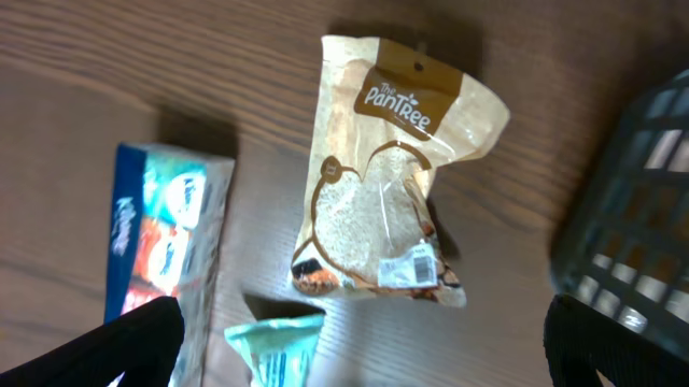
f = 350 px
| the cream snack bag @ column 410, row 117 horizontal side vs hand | right |
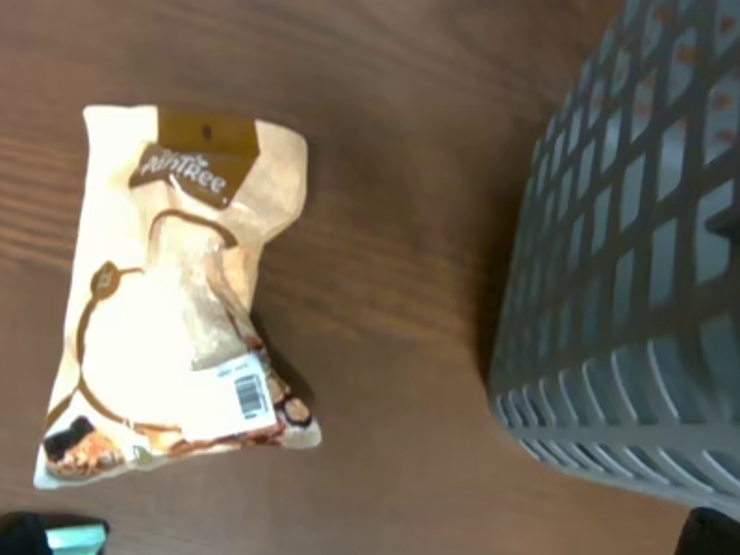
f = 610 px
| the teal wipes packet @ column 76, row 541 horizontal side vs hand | left |
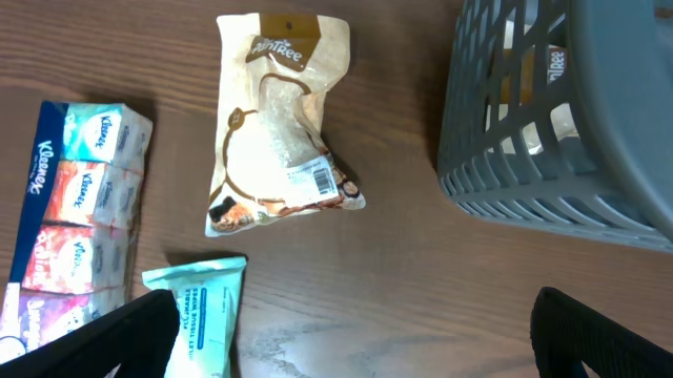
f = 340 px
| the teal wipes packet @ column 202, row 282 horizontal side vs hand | left |
